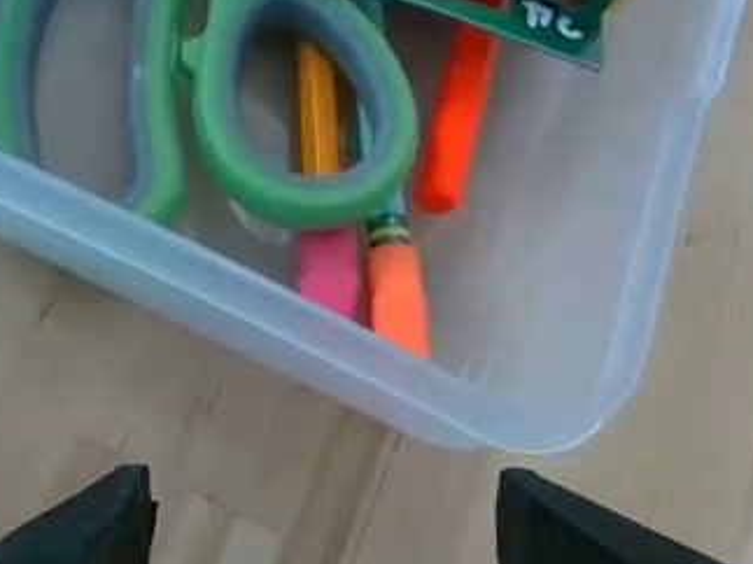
Along the approach vector, what's the offset from the TCP to the red-orange pen at pixel column 455, row 101? No need to be exact. Answer in a sentence. Measured along the approach axis, the fingertips are short of the red-orange pen at pixel column 455, row 101 by 6 cm.
Relative to the gripper, how far over to the left or right is the red-orange pen at pixel column 455, row 101? No need to be exact. Answer in a sentence. The side-to-side move that centers the gripper on the red-orange pen at pixel column 455, row 101 is 3 cm right.
you're the gripper. is the orange pencil at pixel column 320, row 122 less than 4 cm from your fingertips? No
can u tell if the box at pixel column 497, row 425 is left or right of gripper
Answer in a sentence. To grasp the box at pixel column 497, row 425, the jaws have to slide right.
